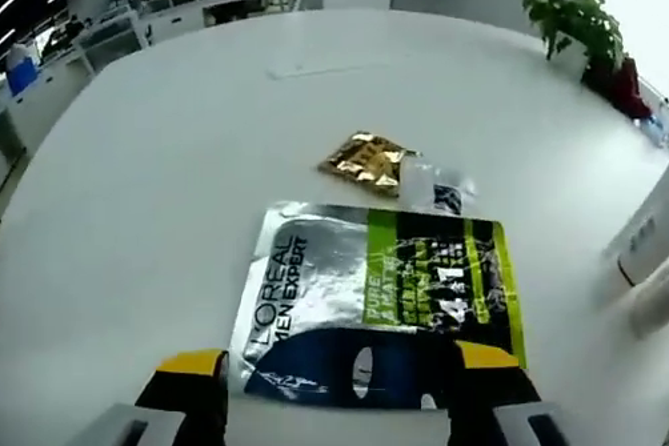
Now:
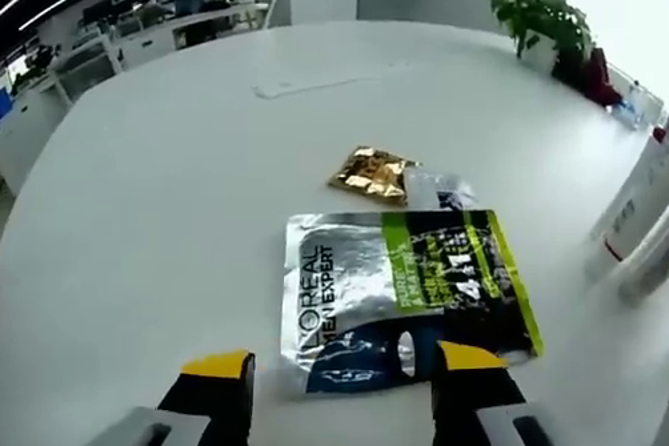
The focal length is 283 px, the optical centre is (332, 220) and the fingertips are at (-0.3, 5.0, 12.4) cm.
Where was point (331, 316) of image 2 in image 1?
[288, 314]
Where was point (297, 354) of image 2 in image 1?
[245, 349]
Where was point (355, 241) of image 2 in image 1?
[334, 237]
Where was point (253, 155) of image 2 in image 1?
[251, 134]
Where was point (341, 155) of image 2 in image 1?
[339, 140]
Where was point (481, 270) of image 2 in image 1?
[474, 289]
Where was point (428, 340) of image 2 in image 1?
[392, 359]
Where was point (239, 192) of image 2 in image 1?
[228, 171]
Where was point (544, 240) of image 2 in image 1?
[552, 252]
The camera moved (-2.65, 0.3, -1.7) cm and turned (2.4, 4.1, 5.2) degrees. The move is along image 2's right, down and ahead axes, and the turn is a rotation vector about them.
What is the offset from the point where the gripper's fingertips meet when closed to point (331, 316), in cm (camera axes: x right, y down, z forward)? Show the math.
Match in image 1: (288, 314)
Lens distortion: small
Without the rotation = (288, 314) rotated by (-2.4, -4.1, -5.2) degrees = (276, 333)
Shift in x = 276 - 331 = -55 px
Pixels from centre = 276 - 332 = -56 px
Depth = (focal length * move right - pixels from centre * move ahead) / shift = (283 * (-2.65) - (-56) * (-1.7)) / (-55) = (-749.95 - 95.2) / (-55) = -845.15 / (-55) = 15.4 cm
Right of the camera ~ 0.0 cm
Down from the camera ~ 5.5 cm
Offset = (right, down, depth) - fingertips = (0.0, 5.5, 15.4) - (-0.3, 5.0, 12.4) = (0.3, 0.5, 3.0) cm
Would closing now pinch that exact spot? no
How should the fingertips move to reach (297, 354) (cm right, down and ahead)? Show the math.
Match in image 1: (245, 349)
Lens distortion: too large to triangulate
Estimated depth ~ 13.7 cm
Right of the camera ~ -1.8 cm
Down from the camera ~ 7.1 cm
Offset = (right, down, depth) - fingertips = (-1.8, 7.1, 13.7) - (-0.3, 5.0, 12.4) = (-1.5, 2.1, 1.3) cm
Would closing now pinch that exact spot? no
